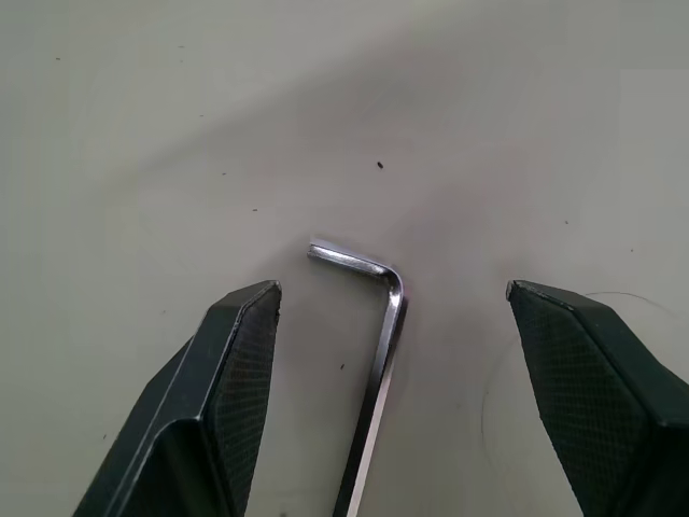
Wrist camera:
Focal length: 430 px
Q: Find the distance between the spot at pixel (241, 294) and the spot at pixel (649, 290).
(A) 4.9 centimeters
(B) 7.2 centimeters
(C) 10.7 centimeters
A: (C) 10.7 centimeters
Q: If I drew a straight line from the spot at pixel (517, 242) to the spot at pixel (346, 436), how long would it be?
(A) 6.7 centimeters
(B) 12.9 centimeters
A: (A) 6.7 centimeters
Q: Work out how far the spot at pixel (241, 294) is from the camera's viewpoint.
(A) 79.5 centimeters
(B) 8.7 centimeters
(C) 38.1 centimeters
(D) 18.2 centimeters
A: (B) 8.7 centimeters
Q: How much distance lies between the spot at pixel (265, 109) and the spot at pixel (375, 474), point to point?
(A) 10.3 centimeters
(B) 6.6 centimeters
(C) 25.4 centimeters
(D) 16.2 centimeters
A: (A) 10.3 centimeters
Q: The spot at pixel (561, 325) closer than 3.5 centimeters to the lens?
(A) No
(B) Yes
A: (A) No
Q: What's the distance to the spot at pixel (265, 109) from the camera position?
(A) 21.7 centimeters
(B) 64.3 centimeters
(C) 37.3 centimeters
(D) 12.6 centimeters
A: (D) 12.6 centimeters
Q: How far into the scene is the spot at pixel (517, 242), counting from the camera?
(A) 30.8 centimeters
(B) 50.5 centimeters
(C) 18.7 centimeters
(D) 11.4 centimeters
A: (D) 11.4 centimeters
Q: Less than 17 centimeters between the lens and the spot at pixel (346, 436)?
(A) Yes
(B) No
A: (A) Yes
